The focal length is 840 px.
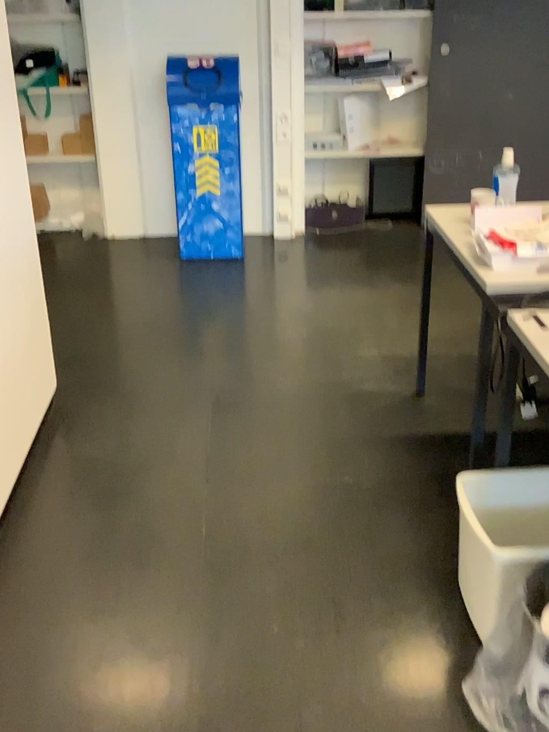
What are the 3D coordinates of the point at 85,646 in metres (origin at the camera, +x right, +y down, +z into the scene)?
(-0.46, 0.68, 2.10)

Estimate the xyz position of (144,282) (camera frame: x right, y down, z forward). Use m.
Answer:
(-0.69, -0.44, 4.46)

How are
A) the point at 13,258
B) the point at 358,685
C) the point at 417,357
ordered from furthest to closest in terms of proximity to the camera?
1. the point at 417,357
2. the point at 13,258
3. the point at 358,685

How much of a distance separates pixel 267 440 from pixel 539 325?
48.5 inches

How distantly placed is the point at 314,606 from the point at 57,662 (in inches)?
25.0

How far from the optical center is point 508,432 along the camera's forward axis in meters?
2.79

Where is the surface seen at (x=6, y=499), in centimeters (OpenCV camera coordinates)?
(-82, 41, 262)

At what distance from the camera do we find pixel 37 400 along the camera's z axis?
9.47 feet

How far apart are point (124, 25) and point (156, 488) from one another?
3.02 metres

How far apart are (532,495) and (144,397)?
63.5 inches

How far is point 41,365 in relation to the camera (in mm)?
2931

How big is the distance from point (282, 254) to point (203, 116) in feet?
2.98

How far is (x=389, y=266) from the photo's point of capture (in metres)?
4.60

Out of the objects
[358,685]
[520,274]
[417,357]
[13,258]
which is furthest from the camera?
[417,357]

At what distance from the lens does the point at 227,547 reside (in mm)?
2423

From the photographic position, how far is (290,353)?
11.9ft

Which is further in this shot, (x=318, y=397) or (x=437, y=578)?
(x=318, y=397)

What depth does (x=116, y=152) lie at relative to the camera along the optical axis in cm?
495

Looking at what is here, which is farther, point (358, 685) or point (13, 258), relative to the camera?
point (13, 258)

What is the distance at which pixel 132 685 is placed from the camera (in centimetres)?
199

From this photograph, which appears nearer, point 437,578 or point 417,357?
point 437,578

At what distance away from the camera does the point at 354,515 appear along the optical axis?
2.53 m

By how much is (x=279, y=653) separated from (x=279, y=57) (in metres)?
3.63
